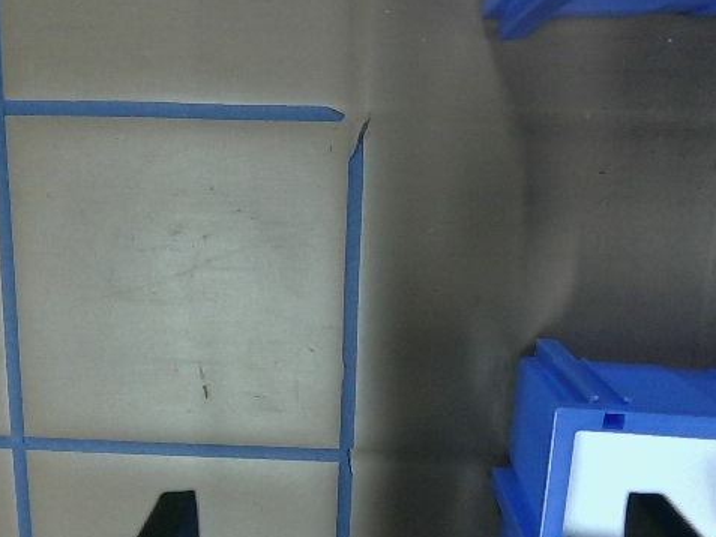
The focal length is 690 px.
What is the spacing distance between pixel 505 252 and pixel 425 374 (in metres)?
0.100

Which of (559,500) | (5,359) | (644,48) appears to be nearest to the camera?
(559,500)

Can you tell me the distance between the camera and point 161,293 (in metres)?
0.478

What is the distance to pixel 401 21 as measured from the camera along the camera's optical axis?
1.464ft

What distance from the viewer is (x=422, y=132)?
457mm

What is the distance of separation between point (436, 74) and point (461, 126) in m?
0.037

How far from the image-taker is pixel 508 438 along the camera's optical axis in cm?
49.0

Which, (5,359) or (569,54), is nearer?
(569,54)

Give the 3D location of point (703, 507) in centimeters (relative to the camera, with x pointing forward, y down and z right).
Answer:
(48.3, 16.6, 23.9)

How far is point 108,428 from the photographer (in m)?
0.495

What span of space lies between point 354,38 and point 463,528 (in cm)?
35.0

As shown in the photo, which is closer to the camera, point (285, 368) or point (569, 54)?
point (569, 54)

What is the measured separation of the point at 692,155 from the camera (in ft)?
1.496

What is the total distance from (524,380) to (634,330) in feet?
0.272

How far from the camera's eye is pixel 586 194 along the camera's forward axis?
0.461 m

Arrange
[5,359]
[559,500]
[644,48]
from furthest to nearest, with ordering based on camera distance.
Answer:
[5,359]
[644,48]
[559,500]

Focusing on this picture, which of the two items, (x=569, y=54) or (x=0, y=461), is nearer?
(x=569, y=54)

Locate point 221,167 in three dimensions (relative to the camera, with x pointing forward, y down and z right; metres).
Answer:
(0.463, -0.068, -0.091)

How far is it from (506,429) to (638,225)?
165 mm

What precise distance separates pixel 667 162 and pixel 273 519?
0.367m

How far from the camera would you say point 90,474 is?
1.645 feet

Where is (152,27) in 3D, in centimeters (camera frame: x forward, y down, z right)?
(45.0, -15.6, -13.3)

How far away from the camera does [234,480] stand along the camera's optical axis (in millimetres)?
500
